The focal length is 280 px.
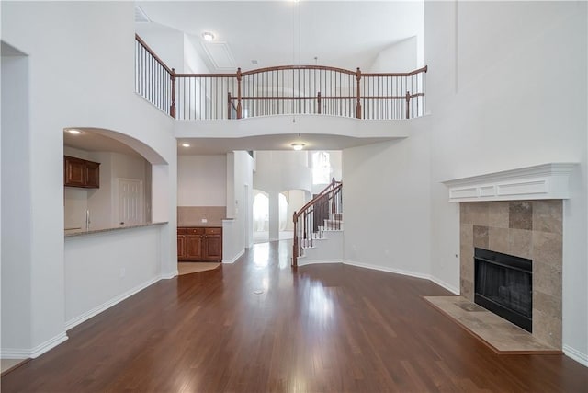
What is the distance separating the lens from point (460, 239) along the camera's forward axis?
13.8 ft

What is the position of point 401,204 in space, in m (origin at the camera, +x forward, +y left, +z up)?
(5.57, -2.16, -0.17)

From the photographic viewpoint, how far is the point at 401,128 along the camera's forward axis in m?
5.52

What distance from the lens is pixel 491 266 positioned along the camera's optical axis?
11.9 feet

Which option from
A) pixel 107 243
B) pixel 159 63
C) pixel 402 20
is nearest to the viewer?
pixel 107 243

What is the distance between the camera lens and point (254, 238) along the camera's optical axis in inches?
458

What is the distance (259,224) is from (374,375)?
12.6 metres

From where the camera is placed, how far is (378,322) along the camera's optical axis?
3.27 metres

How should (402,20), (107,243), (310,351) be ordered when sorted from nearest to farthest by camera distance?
(310,351), (107,243), (402,20)

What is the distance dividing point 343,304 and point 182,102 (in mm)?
5632

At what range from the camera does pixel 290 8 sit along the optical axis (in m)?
5.84

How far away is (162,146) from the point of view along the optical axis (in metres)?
4.97

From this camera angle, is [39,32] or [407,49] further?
[407,49]

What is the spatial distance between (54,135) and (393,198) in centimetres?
535

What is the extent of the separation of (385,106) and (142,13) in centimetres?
595

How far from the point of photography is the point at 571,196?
8.18 ft

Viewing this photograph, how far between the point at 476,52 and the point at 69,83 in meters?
4.98

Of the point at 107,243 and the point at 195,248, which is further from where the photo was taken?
the point at 195,248

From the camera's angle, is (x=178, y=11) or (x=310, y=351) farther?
(x=178, y=11)

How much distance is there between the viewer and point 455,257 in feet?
14.5

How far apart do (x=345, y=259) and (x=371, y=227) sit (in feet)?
3.45

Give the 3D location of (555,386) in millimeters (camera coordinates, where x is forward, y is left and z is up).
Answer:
(2127, -1995, -1444)

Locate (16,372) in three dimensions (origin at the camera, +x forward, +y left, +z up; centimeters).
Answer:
(231, 230, -145)
